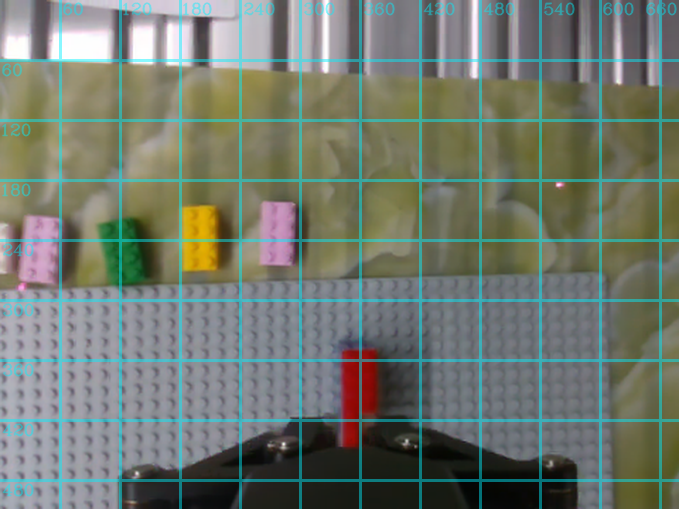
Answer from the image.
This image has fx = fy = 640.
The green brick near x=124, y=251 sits 31.3 centimetres from the camera.
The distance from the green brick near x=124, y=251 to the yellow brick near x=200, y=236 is 3.6 centimetres.
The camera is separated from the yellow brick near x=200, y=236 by 31.6 centimetres.
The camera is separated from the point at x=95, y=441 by 32.0 centimetres.
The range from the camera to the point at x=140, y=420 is 32.1 centimetres.
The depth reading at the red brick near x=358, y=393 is 28.7 centimetres.
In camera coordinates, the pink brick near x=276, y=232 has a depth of 31.8 centimetres.
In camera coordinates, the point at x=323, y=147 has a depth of 32.9 centimetres.
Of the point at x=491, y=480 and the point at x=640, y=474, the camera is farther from the point at x=640, y=474.
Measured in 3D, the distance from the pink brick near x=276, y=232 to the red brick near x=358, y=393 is 8.9 centimetres.
